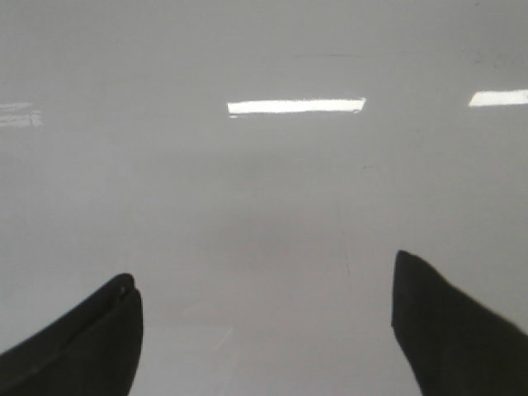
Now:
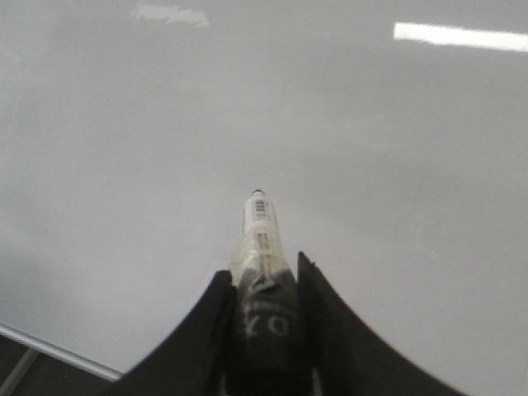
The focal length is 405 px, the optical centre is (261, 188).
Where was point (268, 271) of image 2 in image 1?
moved
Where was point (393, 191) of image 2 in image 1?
[215, 146]
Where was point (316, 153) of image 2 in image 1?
[146, 129]
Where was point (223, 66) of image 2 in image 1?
[46, 68]
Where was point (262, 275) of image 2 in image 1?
moved
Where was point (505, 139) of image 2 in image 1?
[279, 86]
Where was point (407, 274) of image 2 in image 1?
[242, 212]
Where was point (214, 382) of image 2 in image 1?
on the gripper
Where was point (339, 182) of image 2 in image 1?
[171, 149]
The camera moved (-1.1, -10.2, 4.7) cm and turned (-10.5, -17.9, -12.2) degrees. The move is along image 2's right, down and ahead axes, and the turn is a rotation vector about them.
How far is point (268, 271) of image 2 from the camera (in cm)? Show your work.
Same point in image 1: it moved, so can't triangulate
Depth by eye ≈ 10.9 cm
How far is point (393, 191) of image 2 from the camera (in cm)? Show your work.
Same point in image 1: (215, 146)
Lens distortion: small
Corrected for the turn = (215, 146) rotated by (10.5, 17.9, 12.2) degrees = (362, 72)
Disparity in y = 72 − 191 = -119 px
Pixels from centre = 72 − 188 = -116 px
Depth = (focal length × move down − pixels from centre × move ahead) / disparity = (405 × (-10.2) − (-116) × 4.7) / (-119) = (-4131 − (-545.2)) / (-119) = -3585.8 / (-119) = 30.1 cm
